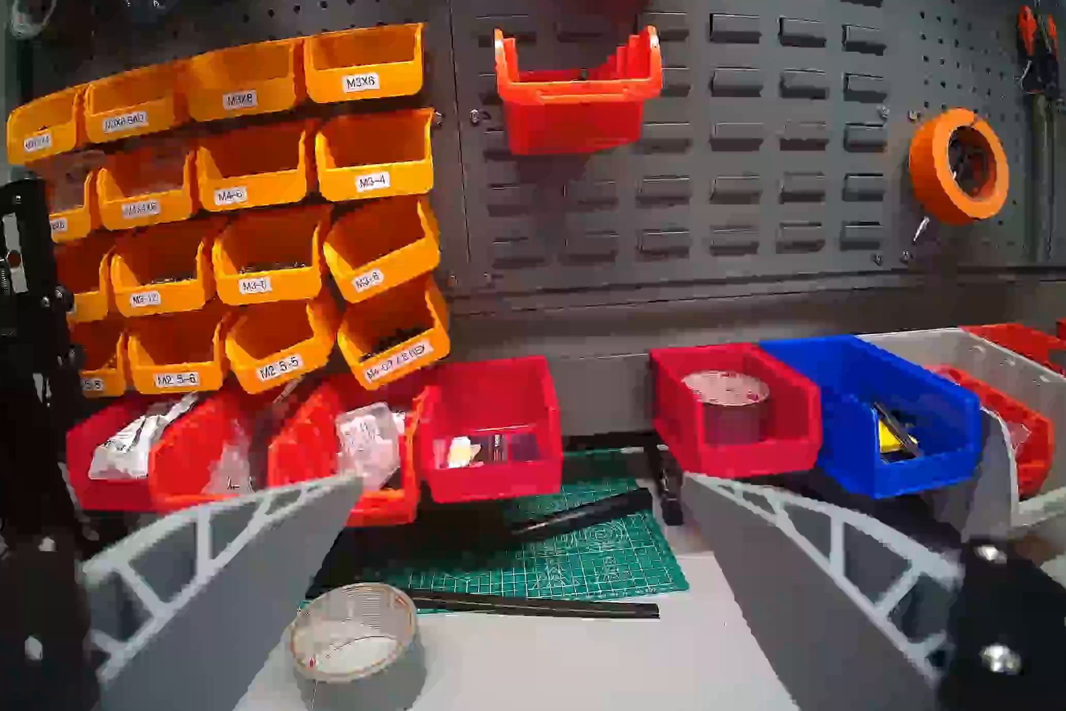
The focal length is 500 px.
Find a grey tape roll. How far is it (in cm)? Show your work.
Location: (357, 651)
Endpoints: (293, 667), (422, 647)
Apparent size = √((422 − 293)² + (667 − 647)²) = 131 px
True size ≈ 8.1 cm
Depth = focal length × true size / apparent size = 500 × 8.1 / 131 = 30.9 cm
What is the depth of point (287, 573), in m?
0.09
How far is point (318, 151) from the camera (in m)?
0.38
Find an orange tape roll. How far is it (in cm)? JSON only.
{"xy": [948, 204], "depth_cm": 43.5}
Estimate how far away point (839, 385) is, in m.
0.49
